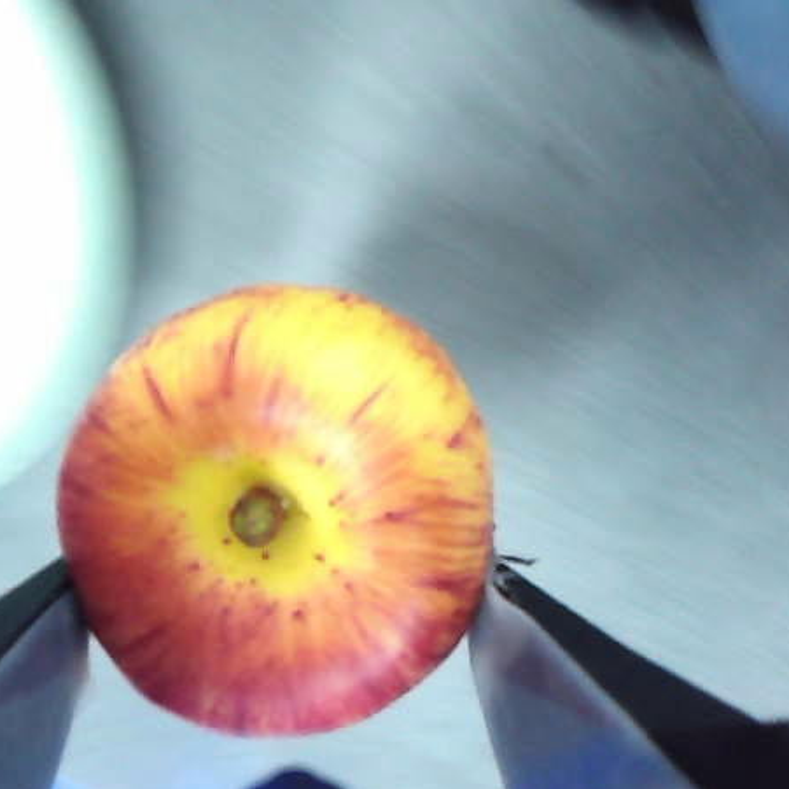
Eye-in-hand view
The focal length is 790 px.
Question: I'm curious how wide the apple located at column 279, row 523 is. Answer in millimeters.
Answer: 63 millimeters

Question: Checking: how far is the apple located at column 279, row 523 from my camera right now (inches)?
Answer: 4.3 inches

